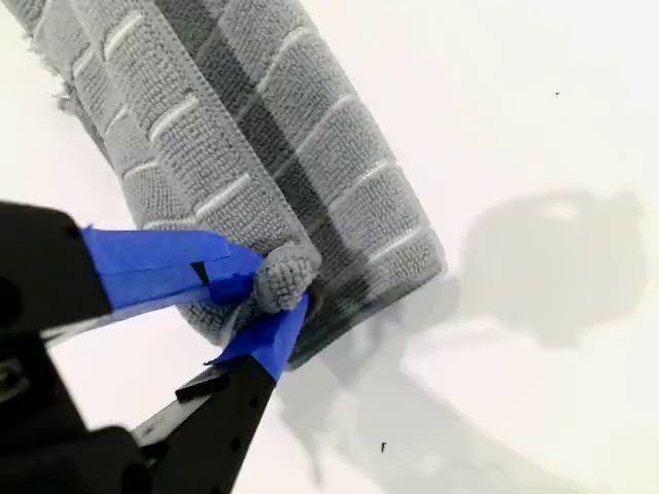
What's the camera depth reading for the towel at (256,134)? I need it in centimeters.

15.8 cm

Report the depth value at the point at (384,258). I need it in centimeters.

15.5 cm

Less than 10 cm from the camera: is that where the point at (389,59) is?

No

Give me the depth of the point at (496,455). I need it in centimeters.

16.5 cm

I'd like to know the distance between the point at (384,258) and the towel at (256,134). I need it in centimeters.

6.1 cm

